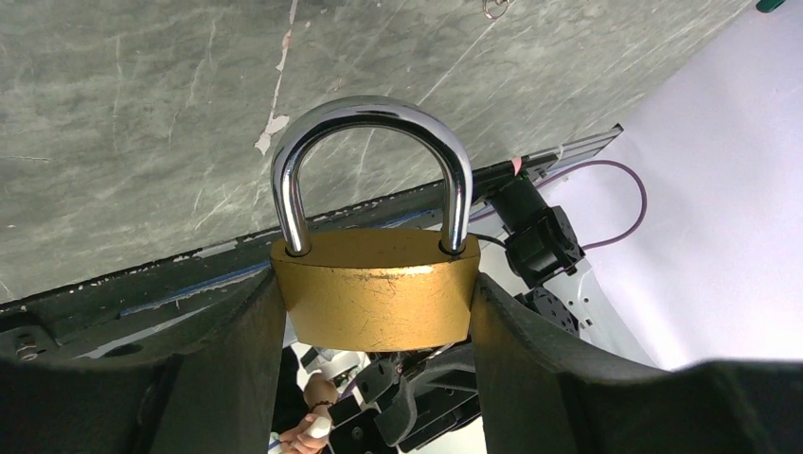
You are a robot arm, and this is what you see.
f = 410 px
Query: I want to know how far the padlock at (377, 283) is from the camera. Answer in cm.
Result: The depth is 11.5 cm.
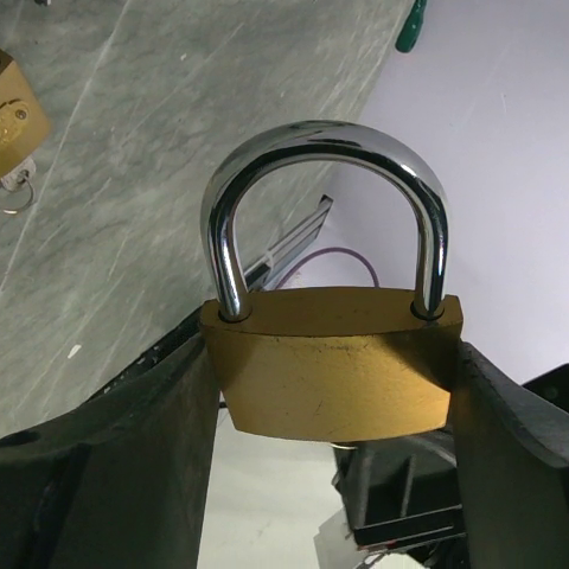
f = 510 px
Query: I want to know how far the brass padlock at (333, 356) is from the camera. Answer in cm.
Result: The depth is 12.0 cm.
